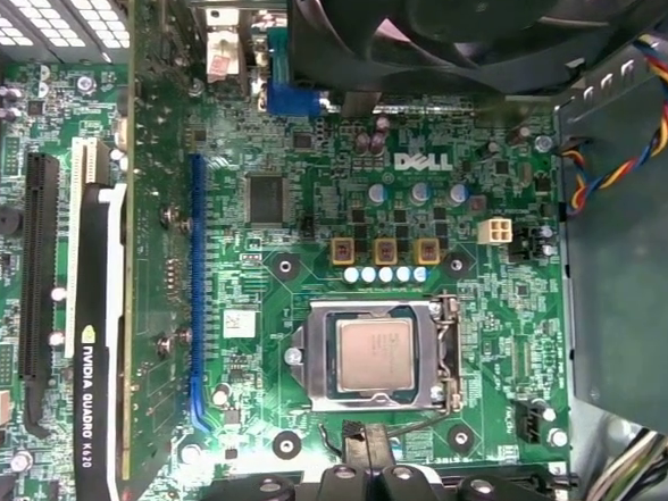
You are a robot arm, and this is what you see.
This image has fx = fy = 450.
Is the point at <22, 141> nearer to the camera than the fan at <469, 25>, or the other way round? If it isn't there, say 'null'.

the fan at <469, 25>

